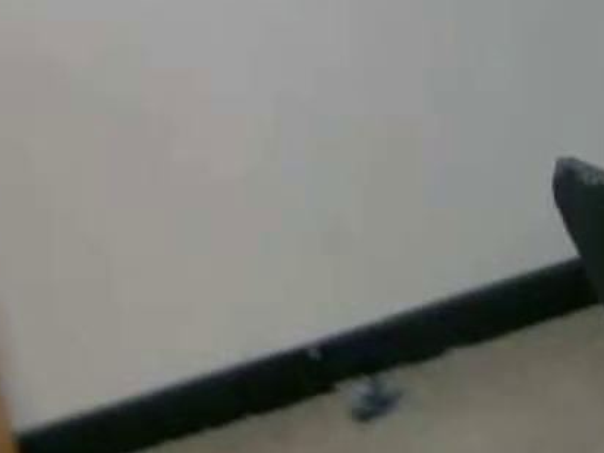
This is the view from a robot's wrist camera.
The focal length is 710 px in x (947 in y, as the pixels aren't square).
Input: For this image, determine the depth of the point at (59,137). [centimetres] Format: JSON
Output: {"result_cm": 71.7}
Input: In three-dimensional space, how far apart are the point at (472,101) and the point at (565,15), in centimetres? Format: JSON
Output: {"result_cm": 12.6}
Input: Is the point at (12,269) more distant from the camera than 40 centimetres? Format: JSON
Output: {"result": true}
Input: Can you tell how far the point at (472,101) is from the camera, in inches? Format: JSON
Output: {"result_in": 32.7}
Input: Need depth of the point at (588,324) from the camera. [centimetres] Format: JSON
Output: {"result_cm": 93.1}
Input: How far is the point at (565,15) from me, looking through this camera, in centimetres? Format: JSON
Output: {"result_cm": 83.0}
